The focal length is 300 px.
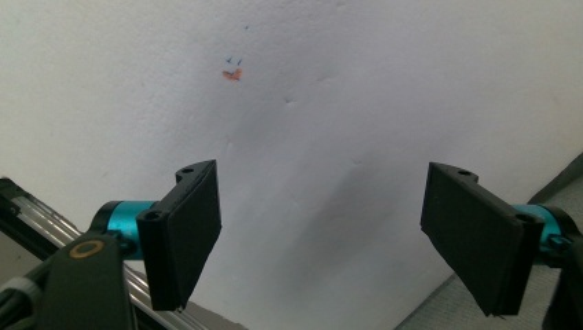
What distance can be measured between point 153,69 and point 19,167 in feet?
0.358

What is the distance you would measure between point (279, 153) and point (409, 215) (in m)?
0.068

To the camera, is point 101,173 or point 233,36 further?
point 101,173

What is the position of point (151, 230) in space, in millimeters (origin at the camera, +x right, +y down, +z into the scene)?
(-31, 14, 66)

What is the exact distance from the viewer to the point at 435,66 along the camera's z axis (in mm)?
124

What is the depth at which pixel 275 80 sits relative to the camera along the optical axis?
5.38 inches

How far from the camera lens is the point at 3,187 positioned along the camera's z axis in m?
0.181

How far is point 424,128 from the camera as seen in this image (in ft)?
0.429

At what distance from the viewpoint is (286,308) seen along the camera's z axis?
6.57 inches

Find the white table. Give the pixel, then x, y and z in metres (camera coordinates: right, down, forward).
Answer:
(385, 103), at (0.041, -0.027, 0.131)

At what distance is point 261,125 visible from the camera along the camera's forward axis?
14.3cm

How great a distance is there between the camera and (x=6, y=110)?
16.7 centimetres

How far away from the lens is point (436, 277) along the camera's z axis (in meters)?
0.148

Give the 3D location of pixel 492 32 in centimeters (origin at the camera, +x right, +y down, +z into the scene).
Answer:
(8.0, -5.3, 11.7)

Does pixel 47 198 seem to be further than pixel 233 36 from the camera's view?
Yes

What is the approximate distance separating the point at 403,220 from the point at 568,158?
0.235ft

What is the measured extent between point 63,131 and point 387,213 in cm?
17.8

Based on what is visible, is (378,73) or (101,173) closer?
(378,73)
